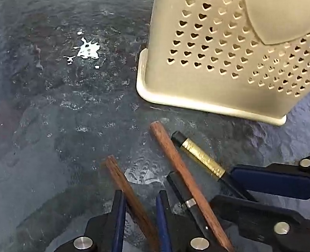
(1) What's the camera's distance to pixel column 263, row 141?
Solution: 0.179 m.
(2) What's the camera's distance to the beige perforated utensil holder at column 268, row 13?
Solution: 0.108 m.
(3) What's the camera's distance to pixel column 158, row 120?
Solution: 0.168 m.
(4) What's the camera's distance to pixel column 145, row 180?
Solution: 0.140 m.
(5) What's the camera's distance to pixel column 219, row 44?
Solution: 0.132 m.
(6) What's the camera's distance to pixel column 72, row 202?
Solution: 0.123 m.
